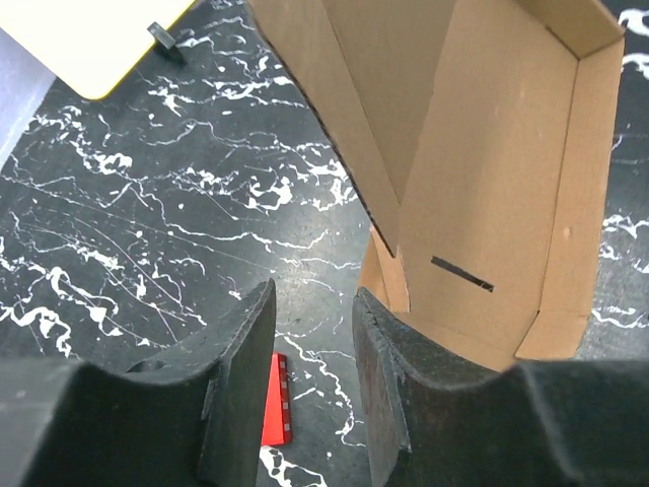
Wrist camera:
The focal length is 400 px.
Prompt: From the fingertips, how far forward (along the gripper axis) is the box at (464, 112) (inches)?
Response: around 4.5in

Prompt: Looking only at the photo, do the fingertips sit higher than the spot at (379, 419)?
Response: yes

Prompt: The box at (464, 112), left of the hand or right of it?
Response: right

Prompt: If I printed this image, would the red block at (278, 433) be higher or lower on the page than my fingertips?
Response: lower

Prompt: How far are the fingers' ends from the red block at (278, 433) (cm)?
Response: around 15.1cm

